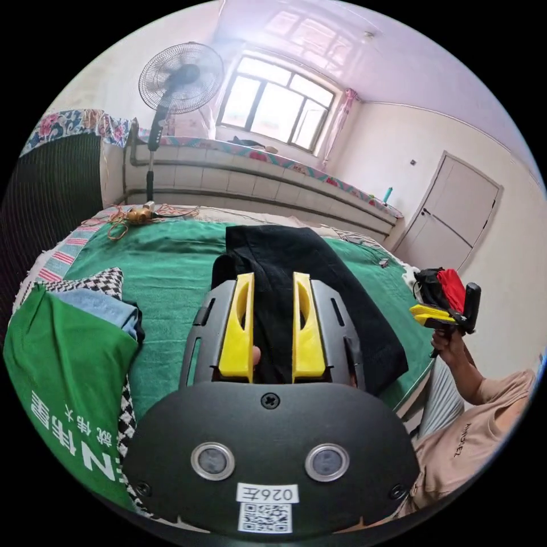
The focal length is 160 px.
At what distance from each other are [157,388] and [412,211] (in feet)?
10.16

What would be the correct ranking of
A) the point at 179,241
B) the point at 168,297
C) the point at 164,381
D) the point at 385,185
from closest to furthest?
the point at 164,381 → the point at 168,297 → the point at 179,241 → the point at 385,185

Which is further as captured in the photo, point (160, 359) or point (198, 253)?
point (198, 253)

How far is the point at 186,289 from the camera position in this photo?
0.34 meters

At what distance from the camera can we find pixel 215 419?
4.0 centimetres

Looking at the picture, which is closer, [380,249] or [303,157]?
[380,249]

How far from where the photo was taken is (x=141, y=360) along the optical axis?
19.8 cm

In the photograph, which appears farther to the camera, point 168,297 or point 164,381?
point 168,297

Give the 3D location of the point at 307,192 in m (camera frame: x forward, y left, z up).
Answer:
(1.427, -0.313, 0.846)

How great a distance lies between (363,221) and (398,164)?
4.847ft

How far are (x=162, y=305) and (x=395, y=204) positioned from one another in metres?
3.14

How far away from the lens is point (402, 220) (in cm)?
200.3

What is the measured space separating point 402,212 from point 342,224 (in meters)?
1.27

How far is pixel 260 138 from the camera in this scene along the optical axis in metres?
2.45

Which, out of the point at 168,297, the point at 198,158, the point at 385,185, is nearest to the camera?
the point at 168,297

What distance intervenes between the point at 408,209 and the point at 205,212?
2.82 metres

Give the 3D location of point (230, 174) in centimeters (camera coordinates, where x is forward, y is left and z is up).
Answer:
(111.5, 37.1, 85.0)

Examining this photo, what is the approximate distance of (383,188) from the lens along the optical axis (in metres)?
2.21

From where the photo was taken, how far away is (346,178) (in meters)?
2.89

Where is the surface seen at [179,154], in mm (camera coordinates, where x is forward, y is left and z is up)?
(862, 737, 946)

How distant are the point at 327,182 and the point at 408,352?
1.57 meters

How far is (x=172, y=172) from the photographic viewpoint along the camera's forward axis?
3.084ft

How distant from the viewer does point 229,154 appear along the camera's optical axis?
995 mm
